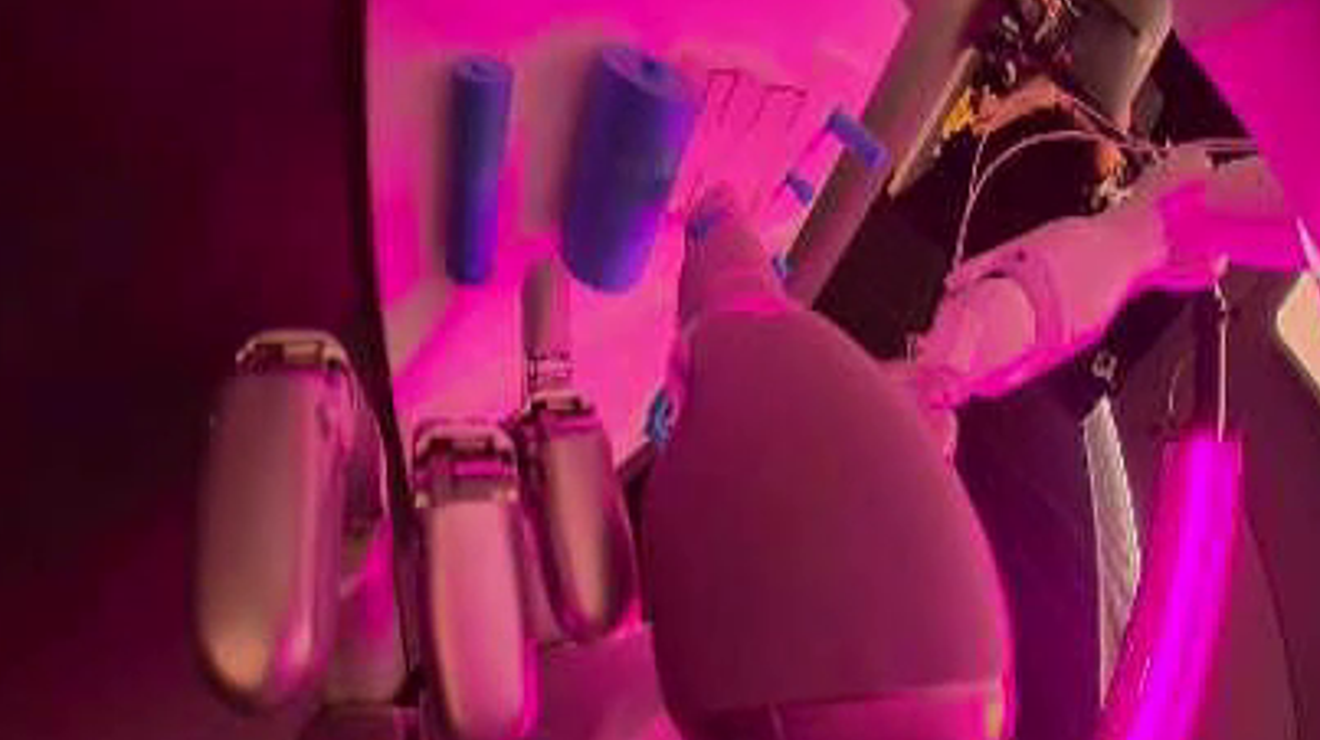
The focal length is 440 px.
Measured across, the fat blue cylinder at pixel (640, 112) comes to 3.1 cm.
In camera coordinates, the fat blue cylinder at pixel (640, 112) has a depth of 11.1 cm.
